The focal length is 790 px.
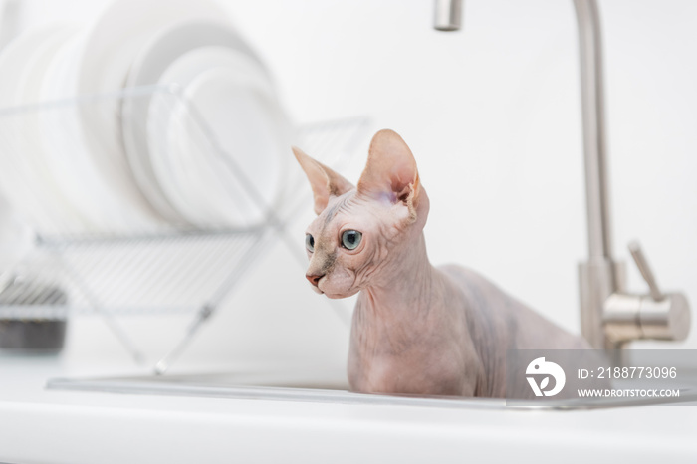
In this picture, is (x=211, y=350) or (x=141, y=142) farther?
(x=211, y=350)

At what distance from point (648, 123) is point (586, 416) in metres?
0.63

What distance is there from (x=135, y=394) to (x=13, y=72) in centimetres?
79

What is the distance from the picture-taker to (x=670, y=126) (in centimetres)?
99

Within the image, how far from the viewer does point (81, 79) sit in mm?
1109

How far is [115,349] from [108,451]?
1016mm

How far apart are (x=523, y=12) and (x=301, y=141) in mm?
400

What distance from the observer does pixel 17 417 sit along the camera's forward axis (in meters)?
0.60

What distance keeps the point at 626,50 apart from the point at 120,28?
0.71 m

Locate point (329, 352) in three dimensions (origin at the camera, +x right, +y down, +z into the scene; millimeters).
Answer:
(-30, 190, 1238)

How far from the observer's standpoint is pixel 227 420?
510 mm

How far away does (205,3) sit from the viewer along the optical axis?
1.23 meters

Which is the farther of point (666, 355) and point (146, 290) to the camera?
point (146, 290)

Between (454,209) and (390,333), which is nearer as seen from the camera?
(390,333)

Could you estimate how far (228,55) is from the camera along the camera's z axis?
1186 millimetres

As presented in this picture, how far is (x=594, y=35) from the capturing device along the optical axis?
2.94 ft

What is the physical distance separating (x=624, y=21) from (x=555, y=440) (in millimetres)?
776

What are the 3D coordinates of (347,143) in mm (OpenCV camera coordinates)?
(-2, -143, 1282)

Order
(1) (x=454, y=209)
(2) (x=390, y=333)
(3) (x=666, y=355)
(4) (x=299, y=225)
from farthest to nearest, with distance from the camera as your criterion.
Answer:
(4) (x=299, y=225), (1) (x=454, y=209), (3) (x=666, y=355), (2) (x=390, y=333)

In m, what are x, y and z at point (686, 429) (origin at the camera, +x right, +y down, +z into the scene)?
(0.18, 0.11, 0.43)

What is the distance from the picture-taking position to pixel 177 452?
51 cm

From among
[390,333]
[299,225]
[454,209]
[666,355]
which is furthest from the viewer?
[299,225]

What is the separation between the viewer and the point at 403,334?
57cm
